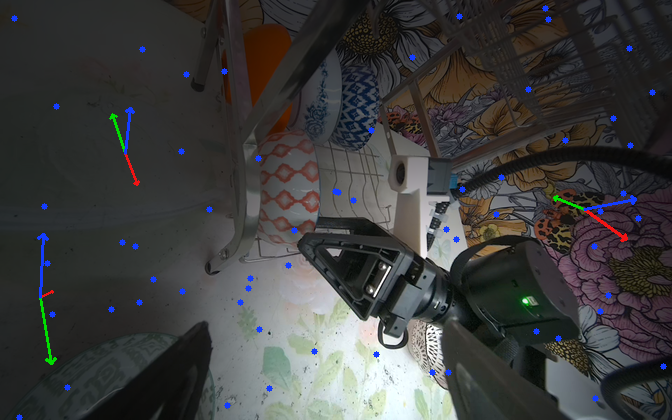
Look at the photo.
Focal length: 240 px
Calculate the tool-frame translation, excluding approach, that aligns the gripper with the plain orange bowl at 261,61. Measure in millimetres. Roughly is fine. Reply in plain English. 60 millimeters left and 99 millimeters up to line up with the plain orange bowl at 261,61.
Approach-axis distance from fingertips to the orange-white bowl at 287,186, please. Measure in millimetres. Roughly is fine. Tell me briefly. Roughly 117 millimeters.
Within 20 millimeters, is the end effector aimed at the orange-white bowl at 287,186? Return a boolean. false
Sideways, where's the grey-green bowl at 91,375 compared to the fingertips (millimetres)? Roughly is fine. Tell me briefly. About 178 millimeters left.
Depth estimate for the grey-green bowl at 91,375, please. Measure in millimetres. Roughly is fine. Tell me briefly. Maybe 179 millimeters.
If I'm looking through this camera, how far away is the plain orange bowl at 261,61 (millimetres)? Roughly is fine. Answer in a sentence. It's roughly 226 millimeters from the lens.
